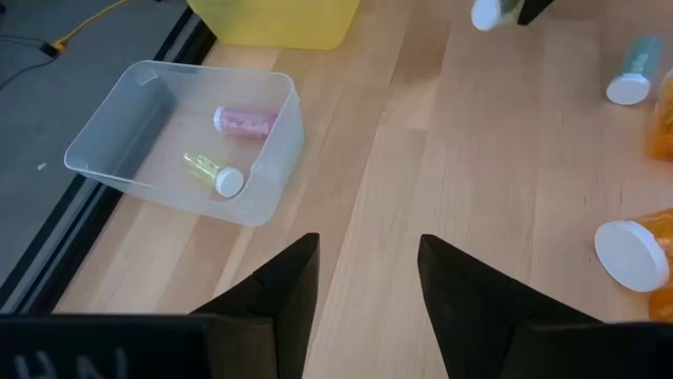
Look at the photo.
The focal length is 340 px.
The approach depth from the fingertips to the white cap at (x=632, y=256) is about 0.089 m.
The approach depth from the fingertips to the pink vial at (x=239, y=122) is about 0.246 m.
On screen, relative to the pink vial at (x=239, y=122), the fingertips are lower.
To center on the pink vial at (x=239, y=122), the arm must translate left.
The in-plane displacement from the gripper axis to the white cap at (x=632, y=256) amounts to 0.173 m to the right and 0.054 m down.
